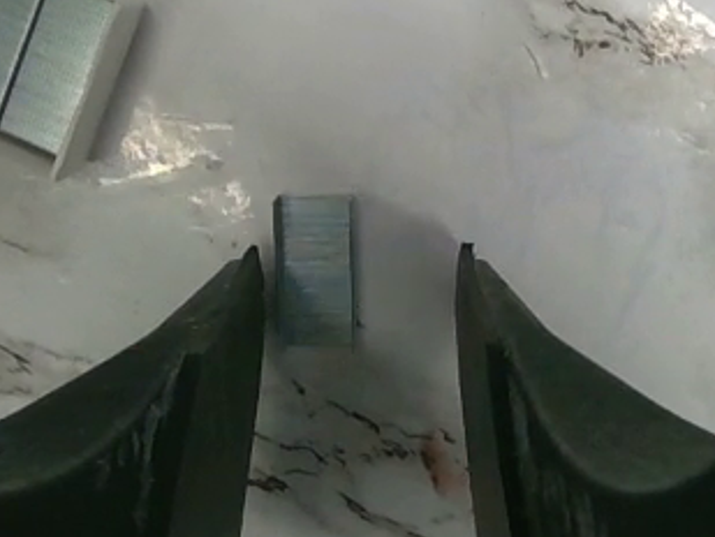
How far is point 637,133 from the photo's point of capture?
0.146 meters

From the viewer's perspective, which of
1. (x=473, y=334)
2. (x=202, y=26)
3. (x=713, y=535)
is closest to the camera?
(x=713, y=535)

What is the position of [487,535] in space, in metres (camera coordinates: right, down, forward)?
(0.015, 0.030, 0.106)

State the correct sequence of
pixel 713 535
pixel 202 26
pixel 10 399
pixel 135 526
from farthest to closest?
pixel 10 399 → pixel 202 26 → pixel 135 526 → pixel 713 535

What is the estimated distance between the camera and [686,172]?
147 millimetres

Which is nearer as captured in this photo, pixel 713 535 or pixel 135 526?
pixel 713 535

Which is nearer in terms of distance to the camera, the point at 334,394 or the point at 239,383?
the point at 239,383

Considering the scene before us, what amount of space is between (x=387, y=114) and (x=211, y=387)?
0.059 metres

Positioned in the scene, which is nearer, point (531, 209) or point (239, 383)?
point (239, 383)

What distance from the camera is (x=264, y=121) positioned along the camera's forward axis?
14.9 centimetres

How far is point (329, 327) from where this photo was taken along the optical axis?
0.158 meters

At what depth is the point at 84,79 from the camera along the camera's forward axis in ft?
0.488

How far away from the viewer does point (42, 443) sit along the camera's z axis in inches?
3.20

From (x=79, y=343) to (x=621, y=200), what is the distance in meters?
0.096

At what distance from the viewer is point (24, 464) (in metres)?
0.075

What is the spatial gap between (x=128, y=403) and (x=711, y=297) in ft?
0.337

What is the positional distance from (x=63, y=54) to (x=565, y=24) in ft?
0.269

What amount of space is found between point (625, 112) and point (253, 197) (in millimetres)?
63

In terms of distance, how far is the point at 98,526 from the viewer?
0.071 meters

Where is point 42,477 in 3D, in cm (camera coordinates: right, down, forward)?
(-2.3, 1.5, 6.9)

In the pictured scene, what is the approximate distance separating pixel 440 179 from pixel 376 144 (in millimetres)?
12

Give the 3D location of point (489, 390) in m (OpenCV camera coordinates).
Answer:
(0.014, 0.013, 0.097)

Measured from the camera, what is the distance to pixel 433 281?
0.155 m
